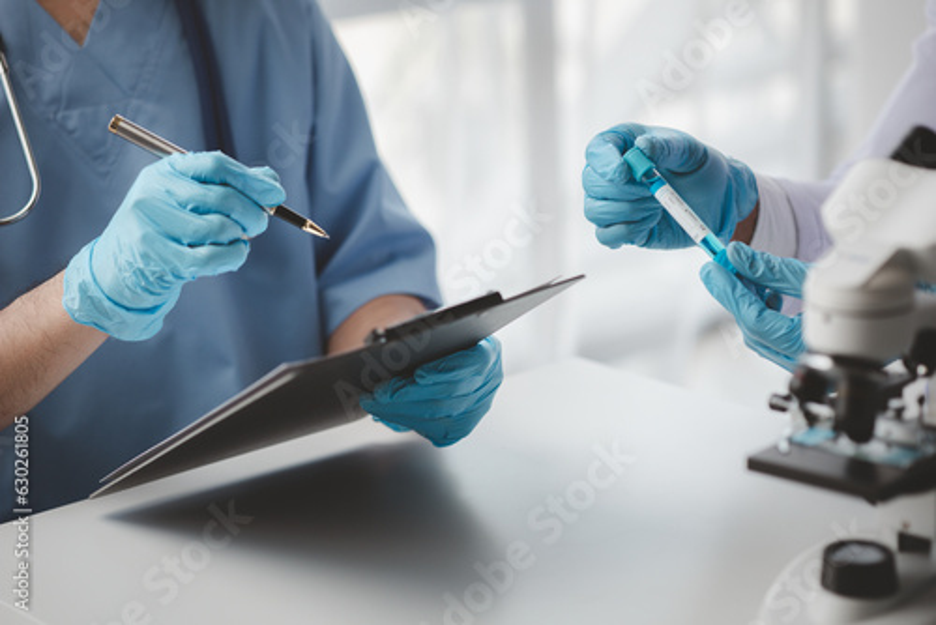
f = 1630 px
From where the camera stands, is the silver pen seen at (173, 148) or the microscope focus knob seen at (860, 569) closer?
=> the microscope focus knob
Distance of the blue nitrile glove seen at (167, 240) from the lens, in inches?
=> 40.6 in
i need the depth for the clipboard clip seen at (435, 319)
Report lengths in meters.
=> 0.936 m
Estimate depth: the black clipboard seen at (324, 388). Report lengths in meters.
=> 0.947 m
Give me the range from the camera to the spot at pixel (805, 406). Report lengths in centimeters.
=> 84.7 cm
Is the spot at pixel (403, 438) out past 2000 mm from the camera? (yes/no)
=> no
